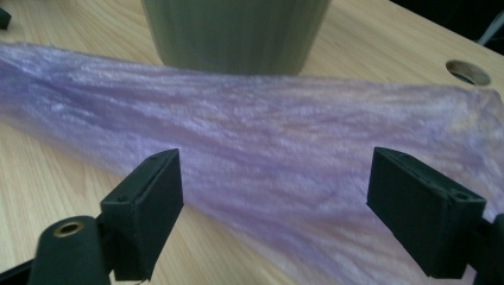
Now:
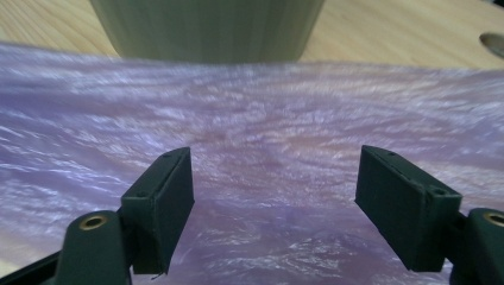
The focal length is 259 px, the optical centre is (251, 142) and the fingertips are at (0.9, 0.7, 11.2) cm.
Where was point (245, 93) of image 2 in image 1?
[255, 93]
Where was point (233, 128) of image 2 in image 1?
[247, 118]
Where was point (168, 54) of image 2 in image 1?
[206, 64]
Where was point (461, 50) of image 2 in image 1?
[429, 72]
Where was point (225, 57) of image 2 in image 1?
[244, 68]
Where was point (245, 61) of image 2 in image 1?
[256, 73]
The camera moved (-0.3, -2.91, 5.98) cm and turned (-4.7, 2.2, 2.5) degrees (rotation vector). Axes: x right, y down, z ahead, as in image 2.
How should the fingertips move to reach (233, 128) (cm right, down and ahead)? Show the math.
In image 1: (247, 118)
Lens distortion: small
With the camera's turn undone = (247, 118) rotated by (4.7, -2.2, -2.5) degrees = (235, 97)
Parallax in y = 97 - 128 = -31 px
Pixels from centre = 97 - 142 = -45 px
Depth = (focal length * move down - pixels from centre * move ahead) / parallax = (259 * (-2.91) - (-45) * 5.98) / (-31) = (-753.69 - (-269.1)) / (-31) = -484.59 / (-31) = 15.6 cm
Right of the camera = (x - centre x) * depth / focal length = (233 - 251) * 15.6 / 259 = -1.1 cm
Down from the camera = (y - centre y) * depth / focal length = (128 - 142) * 15.6 / 259 = -0.8 cm
From the fingertips = (right, down, depth) - fingertips = (-1.1, -0.8, 15.6) - (0.9, 0.7, 11.2) = (-2.0, -1.5, 4.4) cm
Is that point where the fingertips would close? no
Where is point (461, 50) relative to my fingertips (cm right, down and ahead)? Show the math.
In image 1: (429, 72)
Lens distortion: small
With the camera's turn undone = (429, 72) rotated by (4.7, -2.2, -2.5) degrees = (416, 43)
Parallax in x = 416 - 461 = -45 px
Pixels from centre = 416 - 251 = 165 px
Depth = (focal length * move right - pixels from centre * move ahead) / parallax = (259 * (-0.3) - 165 * 5.98) / (-45) = (-77.7 - 986.7) / (-45) = -1064.4 / (-45) = 23.7 cm
Right of the camera ≈ 19.5 cm
Down from the camera ≈ -8.5 cm
From the fingertips = (right, down, depth) - fingertips = (19.5, -8.5, 23.7) - (0.9, 0.7, 11.2) = (18.6, -9.2, 12.5) cm
Is that point where the fingertips would close? no
